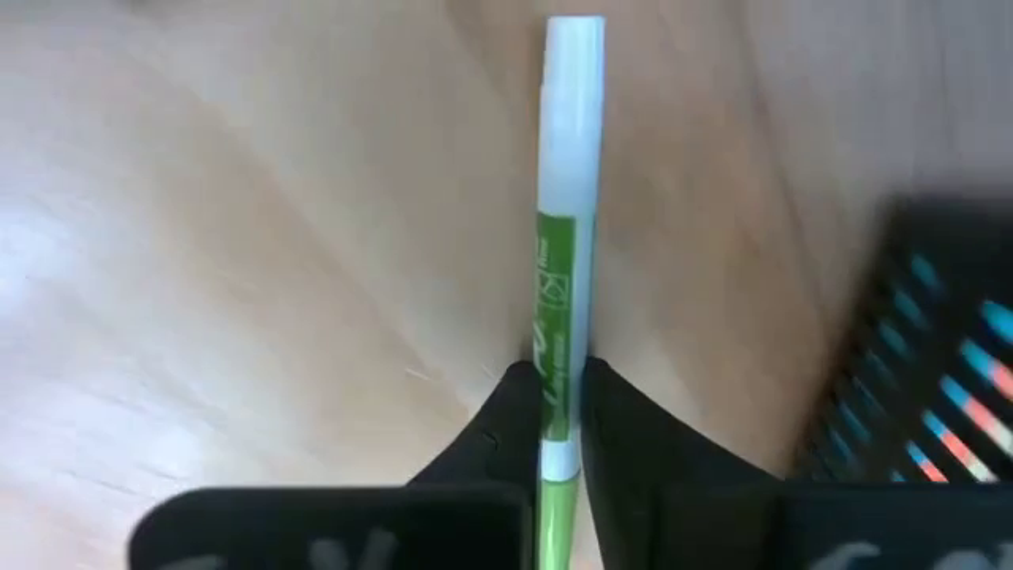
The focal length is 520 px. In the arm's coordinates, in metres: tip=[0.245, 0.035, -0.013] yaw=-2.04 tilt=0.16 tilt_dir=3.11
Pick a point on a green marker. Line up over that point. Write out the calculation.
Green marker: at (561, 301)
Where the gripper would land: (556, 365)
Offset right in the picture ~ -0.002 m
Offset up in the picture ~ 0.021 m
Picture right, in the arm's axes = (cos(yaw), sin(yaw)) = (cos(-2.04), sin(-2.04)) = (-0.452, -0.892)
Picture up, in the arm's axes = (-sin(yaw), cos(yaw)) = (0.892, -0.452)
Move = offset right * picture right + offset up * picture up = -0.002 * (-0.452, -0.892) + 0.021 * (0.892, -0.452) = (0.020, -0.008) m
Goal = tip + move = (0.245, 0.035) + (0.020, -0.008) = (0.265, 0.027) m
Length of the move = sqrt(0.020**2 + (-0.008)**2) = 0.022 m
Lined up already (within 0.02 m)? 0.022 >= 0.02, so no
